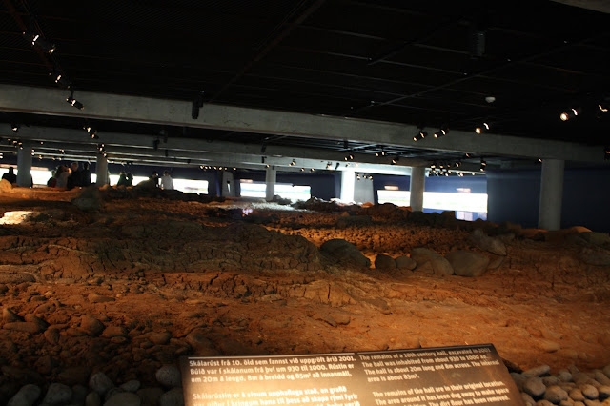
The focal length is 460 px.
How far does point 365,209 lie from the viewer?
30.5 meters

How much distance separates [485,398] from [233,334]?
3.02m

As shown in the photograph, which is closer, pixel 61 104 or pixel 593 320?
pixel 593 320

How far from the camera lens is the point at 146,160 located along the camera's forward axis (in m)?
45.2

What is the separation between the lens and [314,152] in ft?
95.9

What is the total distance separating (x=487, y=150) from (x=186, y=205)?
15702mm

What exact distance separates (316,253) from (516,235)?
426 inches

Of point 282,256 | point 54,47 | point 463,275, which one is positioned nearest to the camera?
point 54,47

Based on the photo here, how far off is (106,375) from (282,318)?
3.02 metres

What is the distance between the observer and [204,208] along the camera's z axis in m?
25.2

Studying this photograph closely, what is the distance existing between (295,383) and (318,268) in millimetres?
6679

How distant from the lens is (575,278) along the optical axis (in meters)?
11.6

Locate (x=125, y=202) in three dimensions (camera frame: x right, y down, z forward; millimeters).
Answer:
(-8887, -24, 22547)

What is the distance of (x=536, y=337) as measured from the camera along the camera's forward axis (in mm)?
7379

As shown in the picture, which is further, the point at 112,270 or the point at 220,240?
the point at 220,240

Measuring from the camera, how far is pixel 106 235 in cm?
956

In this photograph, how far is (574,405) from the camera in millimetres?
4410

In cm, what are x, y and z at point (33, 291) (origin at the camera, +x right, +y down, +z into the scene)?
(-372, 121, 625)

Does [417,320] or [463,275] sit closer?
[417,320]

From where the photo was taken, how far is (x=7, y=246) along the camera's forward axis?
7879mm

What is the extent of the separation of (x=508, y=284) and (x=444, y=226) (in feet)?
33.9

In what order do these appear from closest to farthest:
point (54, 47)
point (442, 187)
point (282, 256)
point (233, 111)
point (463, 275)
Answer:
point (54, 47)
point (282, 256)
point (463, 275)
point (233, 111)
point (442, 187)

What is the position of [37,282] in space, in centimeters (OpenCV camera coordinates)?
(-408, 121, 695)
